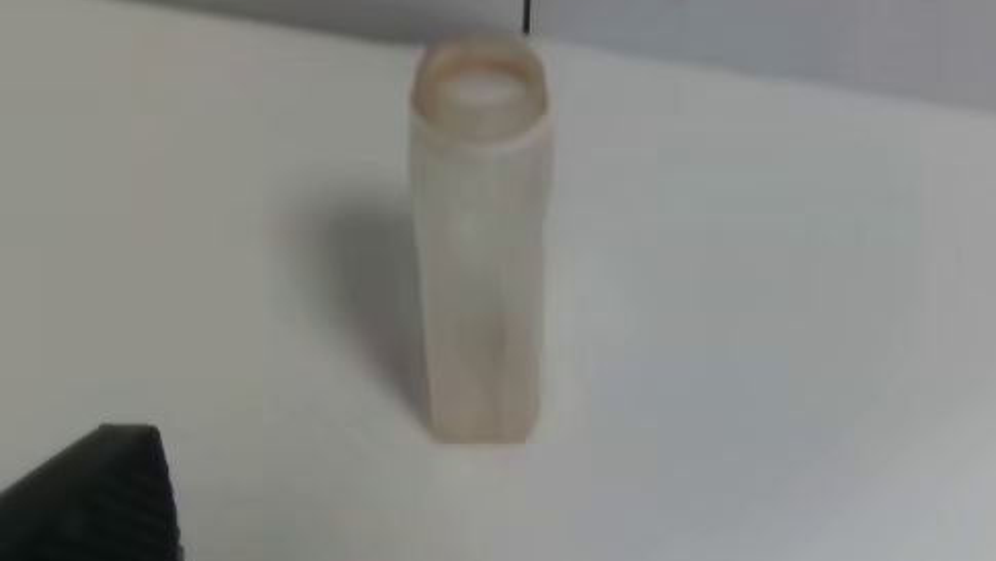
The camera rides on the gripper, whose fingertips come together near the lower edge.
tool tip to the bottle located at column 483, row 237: 25.0 centimeters.
